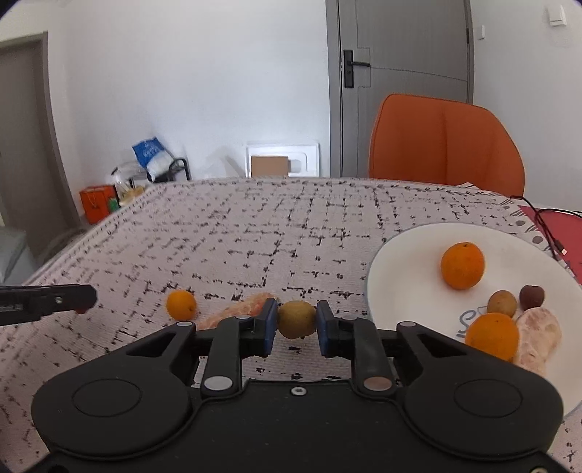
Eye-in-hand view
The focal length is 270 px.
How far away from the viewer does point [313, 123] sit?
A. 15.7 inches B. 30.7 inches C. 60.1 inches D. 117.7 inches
C. 60.1 inches
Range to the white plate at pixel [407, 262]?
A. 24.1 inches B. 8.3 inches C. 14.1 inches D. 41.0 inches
B. 8.3 inches
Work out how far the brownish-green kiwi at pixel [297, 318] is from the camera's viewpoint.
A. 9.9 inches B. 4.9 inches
B. 4.9 inches
